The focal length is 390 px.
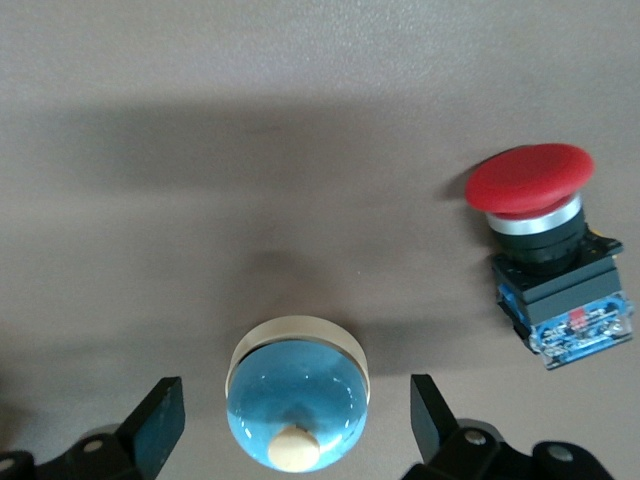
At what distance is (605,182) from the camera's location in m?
0.143

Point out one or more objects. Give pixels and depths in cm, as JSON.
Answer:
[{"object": "red push button", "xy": [545, 251], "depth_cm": 12.4}]

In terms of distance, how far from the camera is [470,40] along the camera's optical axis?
0.410ft

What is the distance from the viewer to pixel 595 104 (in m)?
0.133

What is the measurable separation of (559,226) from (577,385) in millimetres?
106

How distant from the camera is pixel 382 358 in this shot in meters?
0.173

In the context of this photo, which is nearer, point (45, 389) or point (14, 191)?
point (14, 191)

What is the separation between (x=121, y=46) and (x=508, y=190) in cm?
13.2

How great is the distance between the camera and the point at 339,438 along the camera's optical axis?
0.483 ft

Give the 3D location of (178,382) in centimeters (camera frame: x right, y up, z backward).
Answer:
(-5.5, -5.4, -14.6)

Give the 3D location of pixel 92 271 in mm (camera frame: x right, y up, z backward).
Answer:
(-93, -12, -156)

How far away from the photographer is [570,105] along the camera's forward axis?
0.133 meters

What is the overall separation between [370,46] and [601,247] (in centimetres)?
10.2

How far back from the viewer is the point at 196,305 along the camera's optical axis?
0.163m

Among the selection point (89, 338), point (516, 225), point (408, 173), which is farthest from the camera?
point (89, 338)

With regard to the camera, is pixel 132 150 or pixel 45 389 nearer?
pixel 132 150

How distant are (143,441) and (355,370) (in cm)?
7.9

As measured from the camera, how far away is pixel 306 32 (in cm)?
12.4
